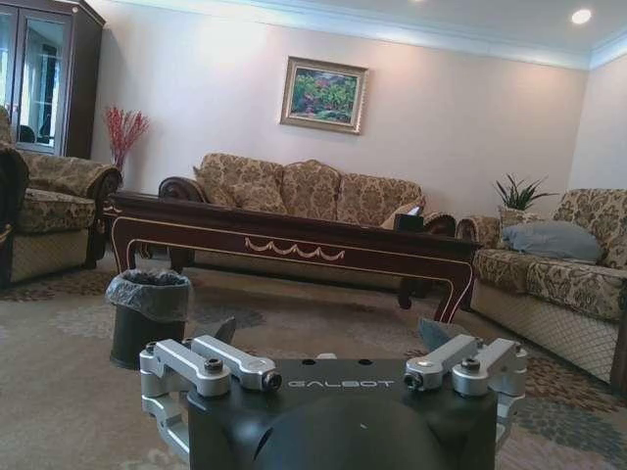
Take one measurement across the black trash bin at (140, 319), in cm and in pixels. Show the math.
Real size ≈ 20.8 cm
Edge pixels: (115, 318), (185, 322)
Size in pixels = √((185 - 115)² + (322 - 318)²) = 70 px
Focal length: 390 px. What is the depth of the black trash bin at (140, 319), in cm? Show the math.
Distance = focal length × real size / size in pixels = 390 × 20.8 / 70 = 115.9 cm
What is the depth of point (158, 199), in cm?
173.0
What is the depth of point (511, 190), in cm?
371.2
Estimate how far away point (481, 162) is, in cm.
389.2
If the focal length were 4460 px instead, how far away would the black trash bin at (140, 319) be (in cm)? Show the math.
Distance = focal length × real size / size in pixels = 4460 × 20.8 / 70 = 1325.3 cm
